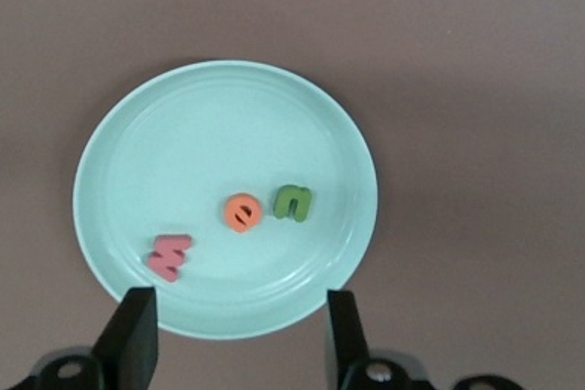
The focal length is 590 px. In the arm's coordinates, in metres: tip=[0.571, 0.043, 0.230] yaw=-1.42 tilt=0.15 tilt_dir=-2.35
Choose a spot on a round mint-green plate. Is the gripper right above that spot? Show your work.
Round mint-green plate: at (212, 129)
Going straight down, the gripper lands at: (230, 117)
Error right in the image ≈ -0.011 m
Error up in the image ≈ -0.008 m
Image right, in the arm's axes = (cos(yaw), sin(yaw)) = (cos(-1.42), sin(-1.42)) = (0.150, -0.989)
Image up, in the arm's axes = (-sin(yaw), cos(yaw)) = (0.989, 0.150)
Move = error right * image right + error up * image up = -0.011 * (0.150, -0.989) + (-0.008) * (0.989, 0.150) = (-0.010, 0.010) m
Target = tip + move = (0.571, 0.043) + (-0.010, 0.010) = (0.561, 0.053) m
Distance to move = sqrt((-0.010)^2 + 0.010^2) = 0.014 m
Lined up (within 0.02 m)? 0.014 < 0.02, so yes
